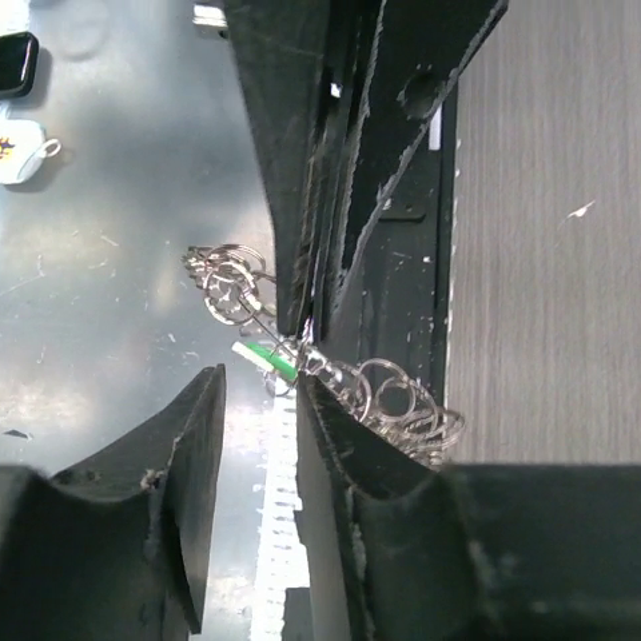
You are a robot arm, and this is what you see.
Query: Would you say the metal sheet at (x=88, y=327) is less than 600 millimeters from the gripper's fingertips?
Result: yes
